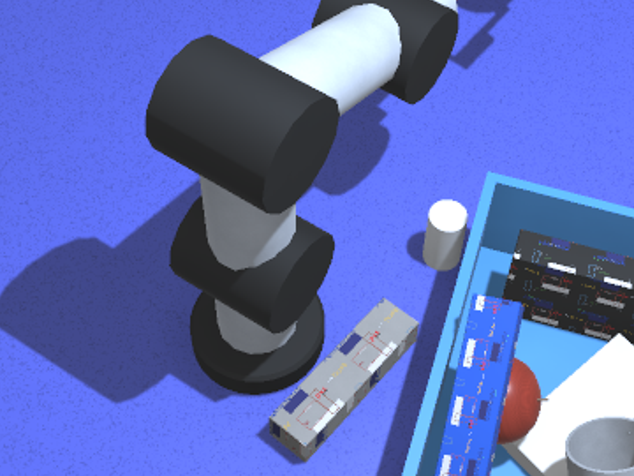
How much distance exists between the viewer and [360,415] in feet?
3.514

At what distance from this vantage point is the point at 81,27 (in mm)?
1364

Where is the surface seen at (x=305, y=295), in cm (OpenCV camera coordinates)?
(-1.0, 5.2, 100.0)

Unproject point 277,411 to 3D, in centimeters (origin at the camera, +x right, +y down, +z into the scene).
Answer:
(-3.6, 16.1, 103.1)

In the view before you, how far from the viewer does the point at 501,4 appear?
1.400 m

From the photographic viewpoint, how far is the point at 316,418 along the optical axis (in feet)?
3.370

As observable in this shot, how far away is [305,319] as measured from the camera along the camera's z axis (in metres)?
1.090

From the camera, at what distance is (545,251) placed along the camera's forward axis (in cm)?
106.1

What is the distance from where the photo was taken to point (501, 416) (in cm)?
95.8

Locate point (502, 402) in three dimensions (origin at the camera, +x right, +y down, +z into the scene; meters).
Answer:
(0.163, 0.145, 0.950)

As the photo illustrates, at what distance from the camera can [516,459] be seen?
103.7 cm

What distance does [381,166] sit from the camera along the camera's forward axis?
1.245m
